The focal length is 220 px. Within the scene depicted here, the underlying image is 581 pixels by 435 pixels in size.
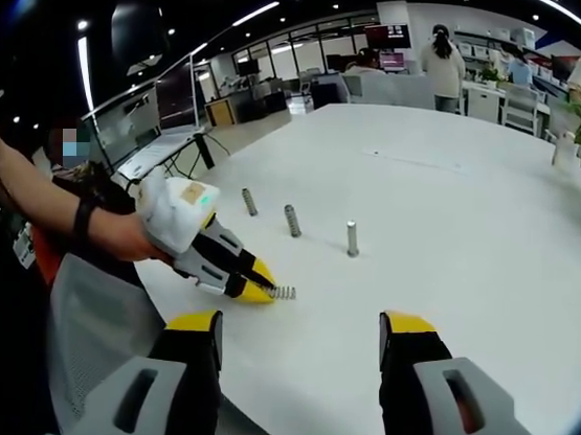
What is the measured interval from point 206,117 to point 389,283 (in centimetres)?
561.3

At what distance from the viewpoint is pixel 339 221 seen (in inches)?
14.39

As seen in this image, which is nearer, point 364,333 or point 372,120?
point 364,333

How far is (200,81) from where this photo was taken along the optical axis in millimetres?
4729

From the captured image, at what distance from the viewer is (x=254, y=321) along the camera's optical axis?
0.838ft

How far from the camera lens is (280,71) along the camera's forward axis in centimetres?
501.4

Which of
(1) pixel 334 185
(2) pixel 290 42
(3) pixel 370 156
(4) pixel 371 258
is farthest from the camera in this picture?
(2) pixel 290 42

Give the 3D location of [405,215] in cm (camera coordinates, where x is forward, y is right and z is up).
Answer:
(33.7, 19.2, 0.3)

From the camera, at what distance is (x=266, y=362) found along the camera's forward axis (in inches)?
8.26

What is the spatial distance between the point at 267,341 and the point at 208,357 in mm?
185

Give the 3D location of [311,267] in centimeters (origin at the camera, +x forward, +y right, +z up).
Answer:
(30.6, 2.9, -7.0)

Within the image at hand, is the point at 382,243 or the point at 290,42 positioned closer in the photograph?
the point at 382,243

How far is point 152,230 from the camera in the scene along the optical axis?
17.7cm

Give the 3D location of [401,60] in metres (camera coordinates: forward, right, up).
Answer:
(2.201, 1.508, 2.184)

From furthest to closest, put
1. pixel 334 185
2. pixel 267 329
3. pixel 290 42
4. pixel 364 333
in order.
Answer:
pixel 290 42
pixel 334 185
pixel 267 329
pixel 364 333

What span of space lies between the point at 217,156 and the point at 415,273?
3399 mm

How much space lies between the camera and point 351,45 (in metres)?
4.148

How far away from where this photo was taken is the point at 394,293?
0.239 m

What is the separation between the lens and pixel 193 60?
46.1 cm

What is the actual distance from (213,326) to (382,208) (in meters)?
0.346

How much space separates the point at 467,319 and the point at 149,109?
655.8 cm

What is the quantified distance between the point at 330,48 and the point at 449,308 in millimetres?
6167

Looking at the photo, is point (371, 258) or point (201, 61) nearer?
point (371, 258)
